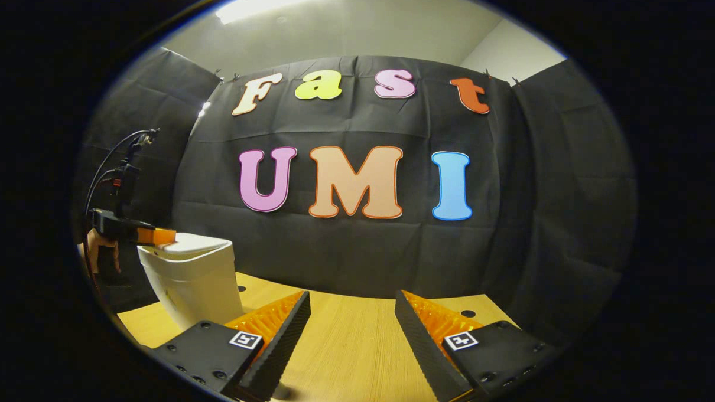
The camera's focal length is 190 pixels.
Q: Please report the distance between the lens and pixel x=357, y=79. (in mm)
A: 735
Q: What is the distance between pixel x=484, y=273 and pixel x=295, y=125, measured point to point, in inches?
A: 38.6
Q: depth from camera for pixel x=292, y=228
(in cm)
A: 66.6
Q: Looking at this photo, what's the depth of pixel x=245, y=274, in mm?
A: 674
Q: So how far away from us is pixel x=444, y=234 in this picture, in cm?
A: 59.4
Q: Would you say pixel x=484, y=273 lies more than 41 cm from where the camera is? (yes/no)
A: yes
